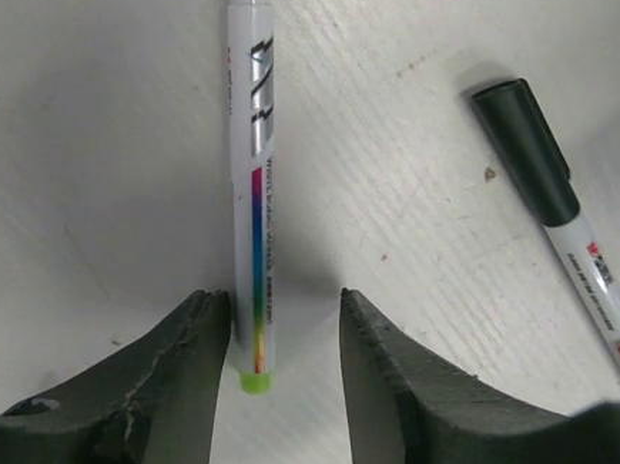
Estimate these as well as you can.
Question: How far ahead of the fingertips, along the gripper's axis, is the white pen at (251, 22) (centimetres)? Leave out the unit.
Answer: 3.4

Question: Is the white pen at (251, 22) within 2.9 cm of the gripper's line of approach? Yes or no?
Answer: No.

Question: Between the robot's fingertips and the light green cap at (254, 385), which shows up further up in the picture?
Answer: The robot's fingertips.

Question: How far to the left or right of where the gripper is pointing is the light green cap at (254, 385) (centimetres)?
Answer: 0.7 to the left

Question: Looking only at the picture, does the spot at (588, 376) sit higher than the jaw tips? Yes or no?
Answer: No.

